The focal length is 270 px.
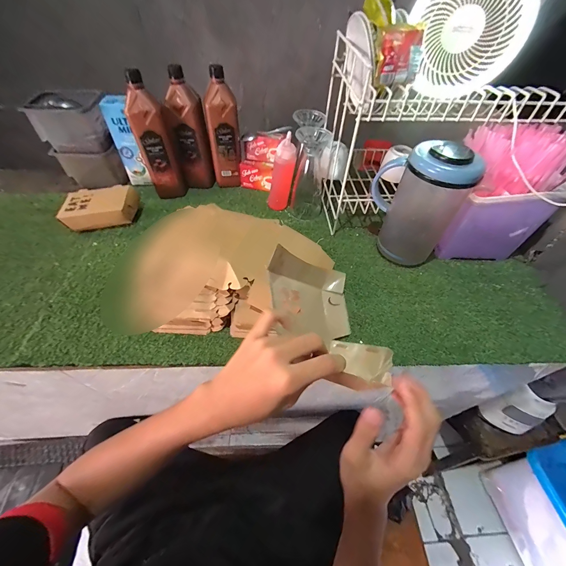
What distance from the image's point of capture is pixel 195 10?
127.4 centimetres

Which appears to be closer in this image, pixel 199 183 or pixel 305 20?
pixel 199 183

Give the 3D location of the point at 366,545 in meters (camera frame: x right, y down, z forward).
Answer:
(0.085, 0.268, 0.274)

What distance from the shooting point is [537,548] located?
3.017 ft

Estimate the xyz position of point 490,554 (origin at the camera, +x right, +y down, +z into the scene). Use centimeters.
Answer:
(80.2, 105.0, 103.6)

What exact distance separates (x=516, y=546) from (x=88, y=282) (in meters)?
1.710

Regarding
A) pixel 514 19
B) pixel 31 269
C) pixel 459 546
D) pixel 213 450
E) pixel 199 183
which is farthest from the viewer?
pixel 459 546

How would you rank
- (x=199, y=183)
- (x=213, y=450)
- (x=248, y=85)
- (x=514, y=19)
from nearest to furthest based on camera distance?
(x=514, y=19)
(x=213, y=450)
(x=199, y=183)
(x=248, y=85)

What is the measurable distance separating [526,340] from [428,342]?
0.184 m

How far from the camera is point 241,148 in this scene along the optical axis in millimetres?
697

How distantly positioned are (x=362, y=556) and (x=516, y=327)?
46.4 centimetres

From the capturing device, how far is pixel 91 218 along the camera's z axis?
2.004 feet

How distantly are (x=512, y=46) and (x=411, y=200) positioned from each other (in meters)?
0.271

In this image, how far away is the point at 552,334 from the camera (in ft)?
1.615

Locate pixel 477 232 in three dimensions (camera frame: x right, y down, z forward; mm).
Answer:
(404, -105, 556)

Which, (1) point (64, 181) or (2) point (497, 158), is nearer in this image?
(2) point (497, 158)

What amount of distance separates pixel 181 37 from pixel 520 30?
152.7cm

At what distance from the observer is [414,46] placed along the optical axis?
0.417 metres

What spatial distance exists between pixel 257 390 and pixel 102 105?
2.406 ft

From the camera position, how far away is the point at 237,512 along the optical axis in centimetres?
44.8

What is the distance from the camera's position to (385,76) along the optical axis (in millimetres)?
426

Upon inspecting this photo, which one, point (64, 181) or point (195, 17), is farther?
point (195, 17)

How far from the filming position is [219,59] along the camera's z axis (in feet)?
4.757
